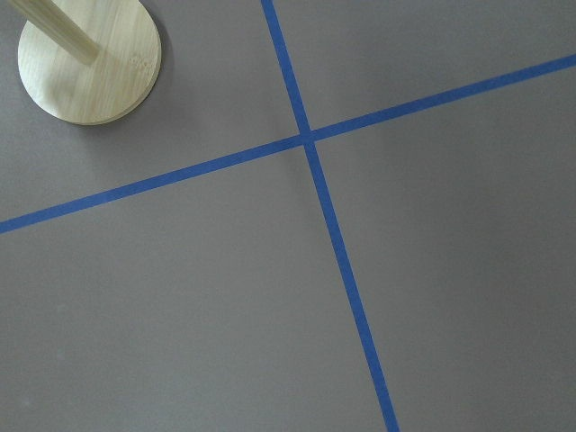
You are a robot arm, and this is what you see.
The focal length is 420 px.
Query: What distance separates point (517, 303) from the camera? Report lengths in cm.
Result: about 35.9 cm
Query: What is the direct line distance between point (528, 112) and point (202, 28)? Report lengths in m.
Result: about 0.299 m
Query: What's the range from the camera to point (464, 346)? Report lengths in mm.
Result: about 359 mm
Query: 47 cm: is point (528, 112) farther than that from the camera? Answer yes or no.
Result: no
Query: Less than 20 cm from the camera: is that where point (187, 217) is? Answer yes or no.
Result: no
